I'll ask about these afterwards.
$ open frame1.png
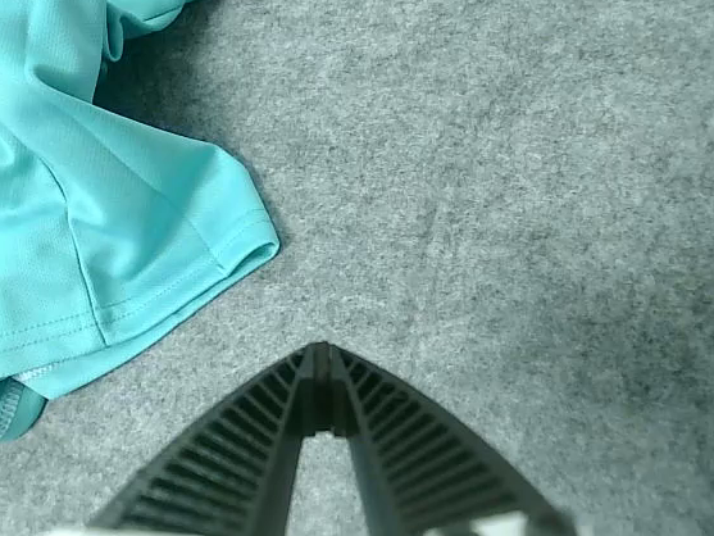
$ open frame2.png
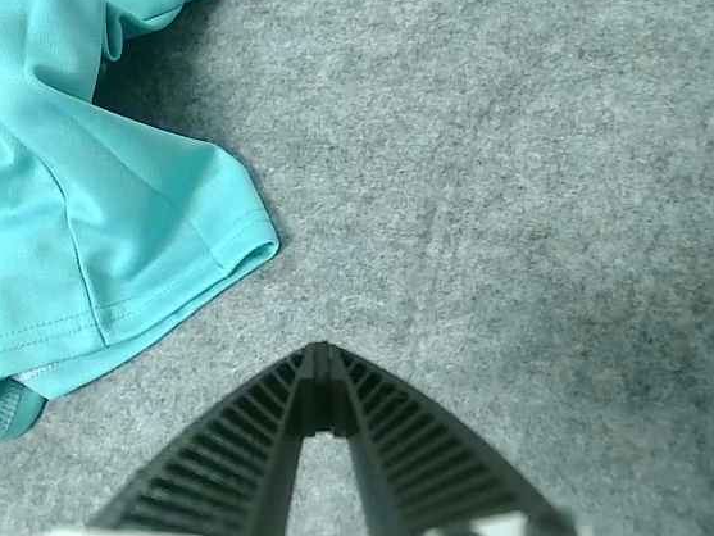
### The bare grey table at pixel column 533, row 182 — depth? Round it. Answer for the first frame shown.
Approximately 23cm.

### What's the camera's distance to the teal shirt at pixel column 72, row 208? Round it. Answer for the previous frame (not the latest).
I'd estimate 24cm.

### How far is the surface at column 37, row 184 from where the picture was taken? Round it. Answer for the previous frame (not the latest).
Approximately 25cm.

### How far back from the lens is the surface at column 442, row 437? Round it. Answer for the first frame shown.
About 10cm from the camera.

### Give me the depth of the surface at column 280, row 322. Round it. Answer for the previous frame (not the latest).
It's 24cm away.

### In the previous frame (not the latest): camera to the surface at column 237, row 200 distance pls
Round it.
Approximately 25cm.

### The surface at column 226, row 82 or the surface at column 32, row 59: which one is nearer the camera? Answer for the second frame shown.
Closer: the surface at column 32, row 59

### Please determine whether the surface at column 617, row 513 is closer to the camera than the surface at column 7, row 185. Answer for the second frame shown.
yep

